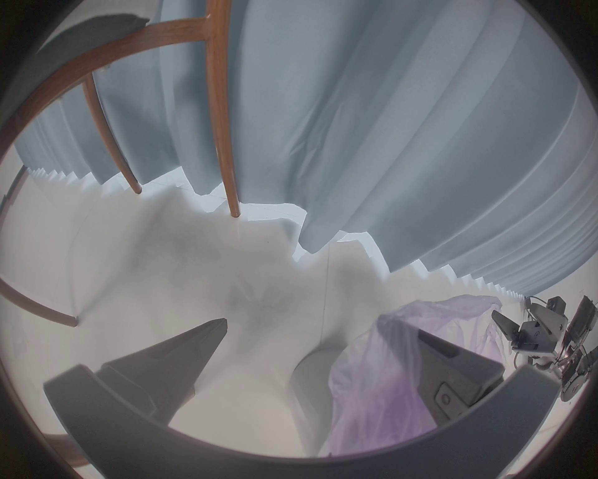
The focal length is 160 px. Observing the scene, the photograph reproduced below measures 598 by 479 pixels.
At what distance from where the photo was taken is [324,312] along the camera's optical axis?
0.35m

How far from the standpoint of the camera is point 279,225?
421mm

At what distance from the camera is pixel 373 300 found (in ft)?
1.28

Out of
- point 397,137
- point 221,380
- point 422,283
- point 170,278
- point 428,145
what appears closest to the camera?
point 397,137

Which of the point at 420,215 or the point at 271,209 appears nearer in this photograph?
the point at 420,215

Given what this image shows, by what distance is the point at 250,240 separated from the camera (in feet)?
1.26

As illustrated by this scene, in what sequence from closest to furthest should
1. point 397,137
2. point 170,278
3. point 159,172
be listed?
point 397,137 < point 170,278 < point 159,172

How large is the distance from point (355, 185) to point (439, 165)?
8.26 inches

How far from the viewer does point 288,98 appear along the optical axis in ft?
0.55

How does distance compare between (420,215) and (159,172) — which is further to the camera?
(159,172)

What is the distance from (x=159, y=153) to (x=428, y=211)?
667 mm

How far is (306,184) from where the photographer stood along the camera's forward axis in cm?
36.3

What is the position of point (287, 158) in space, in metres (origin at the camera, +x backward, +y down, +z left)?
(-0.283, -0.152, 0.021)

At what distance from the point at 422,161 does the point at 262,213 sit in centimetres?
37.4

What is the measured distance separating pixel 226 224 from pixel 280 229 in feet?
0.46

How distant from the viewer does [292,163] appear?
302 mm

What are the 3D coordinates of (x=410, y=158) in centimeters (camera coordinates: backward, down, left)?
(-20.0, -12.3, -16.8)

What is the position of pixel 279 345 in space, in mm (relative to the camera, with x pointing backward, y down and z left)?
(-296, 217, 42)

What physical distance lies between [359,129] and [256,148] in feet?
0.52

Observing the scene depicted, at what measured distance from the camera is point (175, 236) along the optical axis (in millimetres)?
341

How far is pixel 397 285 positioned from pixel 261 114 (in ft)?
1.72

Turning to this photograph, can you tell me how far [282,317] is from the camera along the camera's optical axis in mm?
323

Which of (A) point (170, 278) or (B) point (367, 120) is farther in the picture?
(A) point (170, 278)
